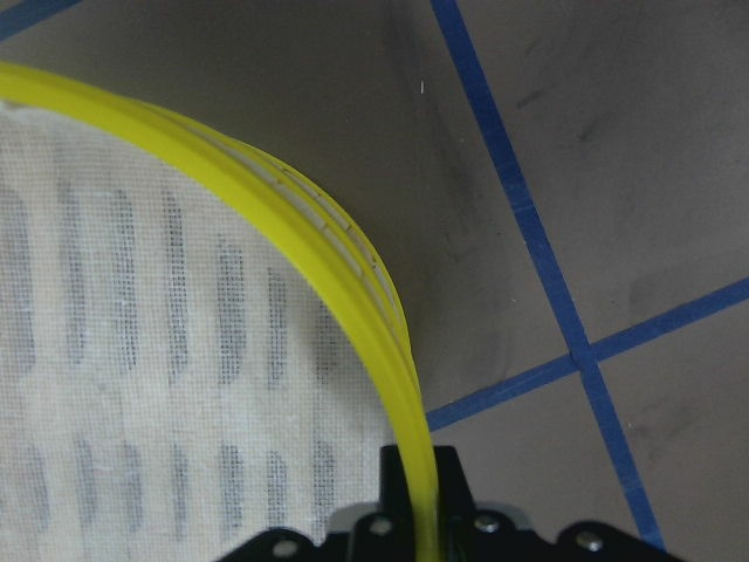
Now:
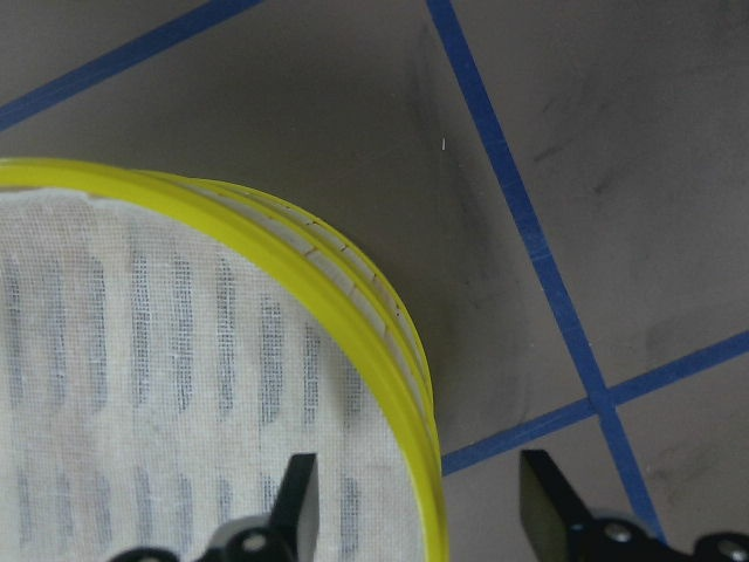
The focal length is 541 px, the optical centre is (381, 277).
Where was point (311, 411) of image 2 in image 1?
[284, 365]
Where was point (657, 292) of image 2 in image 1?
[641, 245]
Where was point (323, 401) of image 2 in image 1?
[297, 353]
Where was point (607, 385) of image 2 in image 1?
[590, 341]
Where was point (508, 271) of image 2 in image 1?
[489, 223]
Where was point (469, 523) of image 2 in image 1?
hidden
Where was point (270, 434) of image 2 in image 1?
[237, 393]
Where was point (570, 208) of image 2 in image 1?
[554, 157]
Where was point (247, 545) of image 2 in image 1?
on the gripper
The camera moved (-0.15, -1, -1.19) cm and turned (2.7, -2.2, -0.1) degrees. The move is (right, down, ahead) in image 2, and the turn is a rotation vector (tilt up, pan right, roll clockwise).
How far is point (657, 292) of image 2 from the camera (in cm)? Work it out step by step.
In image 1: (641, 245)
Lens distortion: small
Corrected for the turn = (641, 245) rotated by (-2.7, 2.2, 0.1) degrees = (667, 271)
Disparity in y = 271 - 292 = -21 px
Pixels from centre = 271 - 277 = -6 px
Depth = (focal length * move down - pixels from centre * move ahead) / disparity = (541 * (-1) - (-6) * (-1.19)) / (-21) = (-541 - 7.14) / (-21) = -548.14 / (-21) = 26.1 cm
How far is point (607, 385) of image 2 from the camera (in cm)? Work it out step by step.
In image 1: (590, 341)
Lens distortion: small
Corrected for the turn = (590, 341) rotated by (-2.7, 2.2, 0.1) degrees = (616, 369)
Disparity in y = 369 - 385 = -16 px
Pixels from centre = 369 - 277 = 92 px
Depth = (focal length * move down - pixels from centre * move ahead) / disparity = (541 * (-1) - 92 * (-1.19)) / (-16) = (-541 - (-109.48)) / (-16) = -431.52 / (-16) = 27.0 cm
